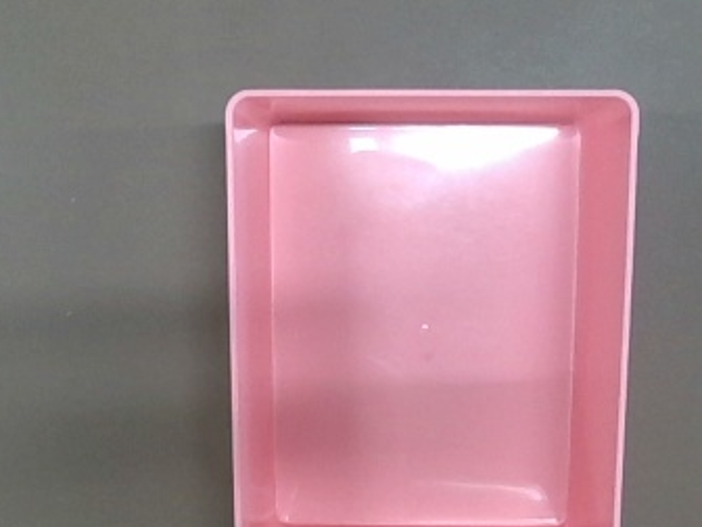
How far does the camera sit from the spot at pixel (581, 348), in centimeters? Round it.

56 cm

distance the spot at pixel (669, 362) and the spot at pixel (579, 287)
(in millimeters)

89 mm

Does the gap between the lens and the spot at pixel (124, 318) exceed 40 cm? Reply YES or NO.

YES

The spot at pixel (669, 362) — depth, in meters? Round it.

0.58 m

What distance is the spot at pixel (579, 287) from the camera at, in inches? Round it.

22 in

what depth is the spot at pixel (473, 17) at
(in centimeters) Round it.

56 cm

